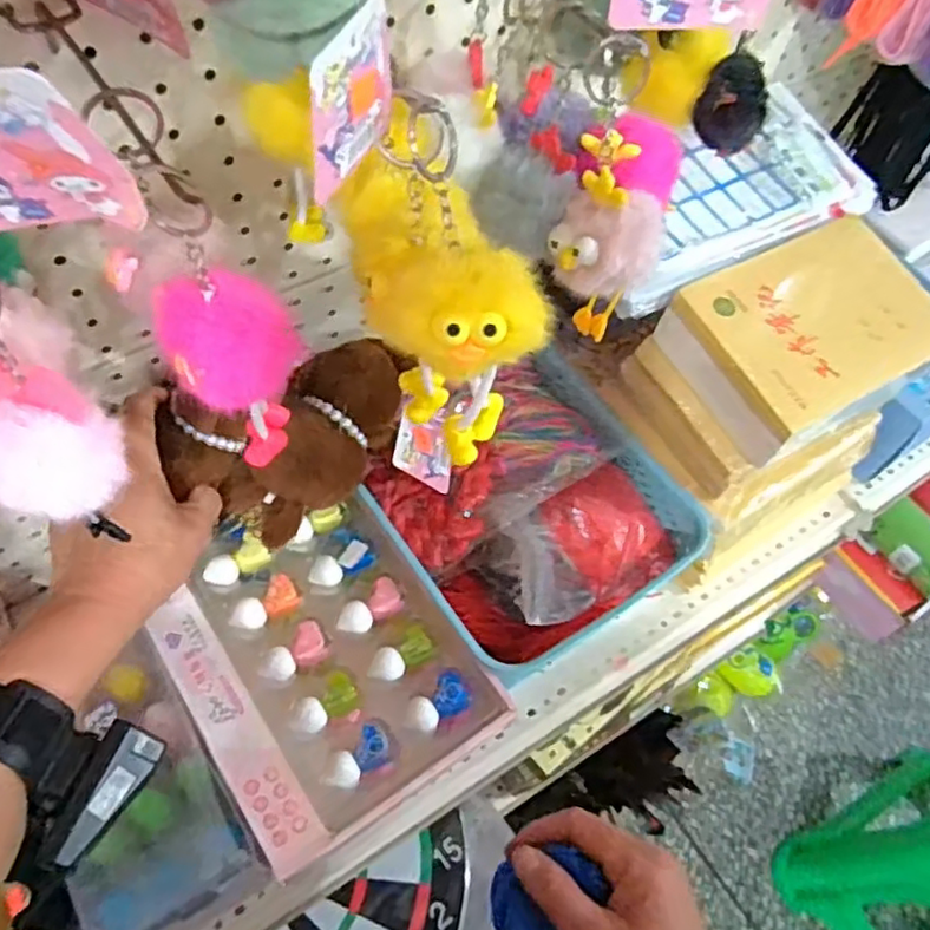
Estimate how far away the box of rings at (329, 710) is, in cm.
53.4
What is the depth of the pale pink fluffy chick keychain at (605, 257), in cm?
41.3
